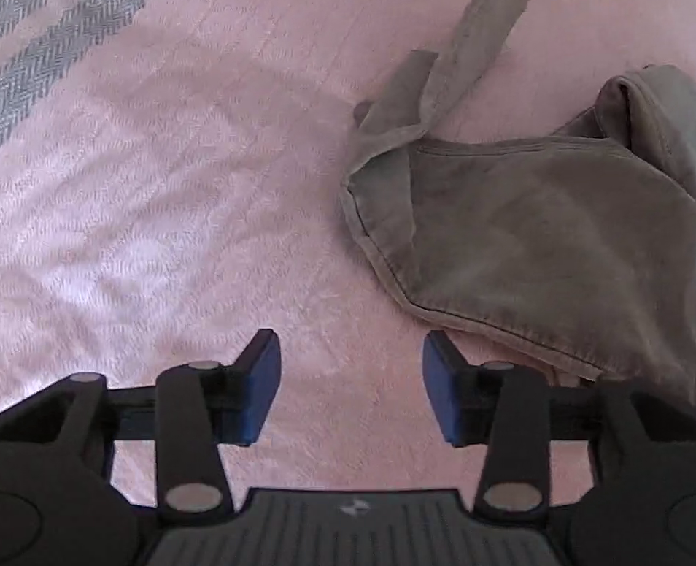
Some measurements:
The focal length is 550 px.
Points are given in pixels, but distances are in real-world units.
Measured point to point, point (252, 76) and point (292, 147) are 0.09 metres apart.
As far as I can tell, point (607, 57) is 0.62 metres from the camera.
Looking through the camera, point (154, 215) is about 0.41 metres away.
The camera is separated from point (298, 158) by 0.46 metres.
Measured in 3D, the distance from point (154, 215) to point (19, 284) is 0.12 metres.
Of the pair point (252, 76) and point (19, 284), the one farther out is point (252, 76).
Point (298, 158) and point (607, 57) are 0.46 metres apart.
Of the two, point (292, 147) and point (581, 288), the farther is point (292, 147).
